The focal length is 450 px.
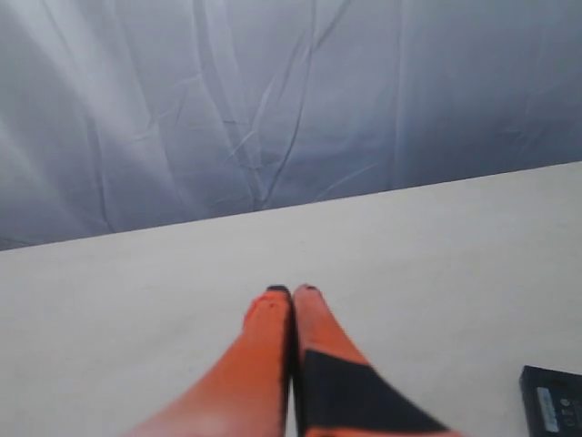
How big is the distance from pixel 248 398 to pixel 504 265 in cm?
56.2

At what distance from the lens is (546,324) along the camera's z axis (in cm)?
47.7

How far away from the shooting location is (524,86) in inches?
31.03

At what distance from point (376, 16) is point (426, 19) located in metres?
0.081

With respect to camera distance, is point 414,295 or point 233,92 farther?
point 233,92

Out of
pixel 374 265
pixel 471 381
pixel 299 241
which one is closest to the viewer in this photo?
pixel 471 381

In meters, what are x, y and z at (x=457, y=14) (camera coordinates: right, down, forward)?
(0.262, -0.288, 0.708)

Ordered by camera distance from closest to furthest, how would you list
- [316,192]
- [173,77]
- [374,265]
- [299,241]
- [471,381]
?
[471,381] < [374,265] < [299,241] < [173,77] < [316,192]

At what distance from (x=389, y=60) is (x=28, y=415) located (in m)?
0.666

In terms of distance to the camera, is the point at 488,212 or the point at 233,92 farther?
the point at 233,92

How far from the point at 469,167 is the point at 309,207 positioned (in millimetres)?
369

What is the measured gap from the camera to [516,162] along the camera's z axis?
87.4cm

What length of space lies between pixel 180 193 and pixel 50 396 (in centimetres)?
41.1

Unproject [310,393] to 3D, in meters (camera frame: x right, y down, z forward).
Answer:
(0.003, 0.031, 0.072)

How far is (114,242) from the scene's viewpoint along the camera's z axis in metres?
0.623

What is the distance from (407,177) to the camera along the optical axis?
2.837ft

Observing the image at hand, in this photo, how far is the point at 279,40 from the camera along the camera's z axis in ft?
2.255

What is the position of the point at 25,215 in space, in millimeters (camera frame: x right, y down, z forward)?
(-421, 26, 718)

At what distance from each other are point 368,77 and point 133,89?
14.72 inches

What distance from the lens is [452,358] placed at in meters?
0.446

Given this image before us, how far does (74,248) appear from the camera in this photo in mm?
615

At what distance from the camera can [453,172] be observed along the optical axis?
2.842 feet
